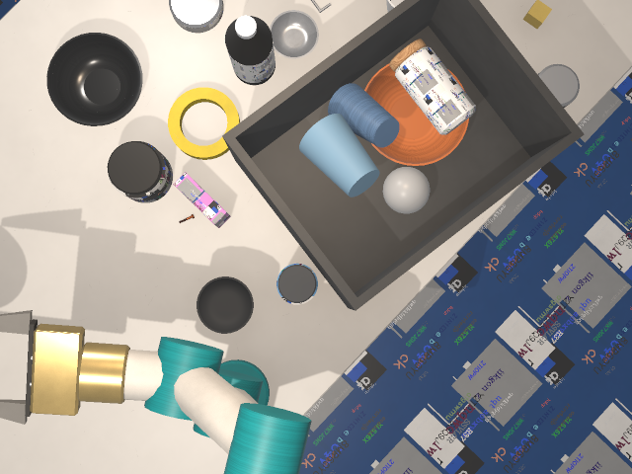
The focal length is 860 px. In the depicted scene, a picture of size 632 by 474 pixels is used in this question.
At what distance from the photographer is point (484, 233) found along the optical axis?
2105 mm

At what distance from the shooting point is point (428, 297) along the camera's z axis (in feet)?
6.868

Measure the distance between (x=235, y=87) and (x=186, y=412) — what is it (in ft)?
1.940

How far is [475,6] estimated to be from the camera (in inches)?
47.24

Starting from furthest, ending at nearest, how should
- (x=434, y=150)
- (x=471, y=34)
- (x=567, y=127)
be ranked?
(x=434, y=150), (x=471, y=34), (x=567, y=127)

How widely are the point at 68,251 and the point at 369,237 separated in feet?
1.585

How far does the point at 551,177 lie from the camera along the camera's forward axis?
211.7 cm

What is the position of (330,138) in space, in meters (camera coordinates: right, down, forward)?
(0.021, -0.141, 1.244)

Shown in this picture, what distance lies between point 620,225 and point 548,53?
2.713 ft

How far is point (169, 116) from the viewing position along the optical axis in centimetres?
138.2

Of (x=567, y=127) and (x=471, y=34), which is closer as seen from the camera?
(x=567, y=127)

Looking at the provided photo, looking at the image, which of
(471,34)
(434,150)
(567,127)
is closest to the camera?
(567,127)

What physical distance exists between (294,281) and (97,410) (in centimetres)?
40.1

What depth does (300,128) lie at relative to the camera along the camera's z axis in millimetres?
1405

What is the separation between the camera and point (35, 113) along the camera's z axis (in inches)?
55.30

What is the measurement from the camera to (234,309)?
138.3 cm

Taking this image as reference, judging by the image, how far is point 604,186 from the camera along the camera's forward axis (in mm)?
2117

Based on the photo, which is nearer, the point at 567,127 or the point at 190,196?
the point at 567,127

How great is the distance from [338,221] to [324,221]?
0.073 ft

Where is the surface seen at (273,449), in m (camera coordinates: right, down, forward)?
(-0.045, 0.225, 0.914)

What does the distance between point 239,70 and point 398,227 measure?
354 millimetres

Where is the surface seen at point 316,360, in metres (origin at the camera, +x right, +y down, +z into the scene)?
(0.001, 0.198, 1.383)
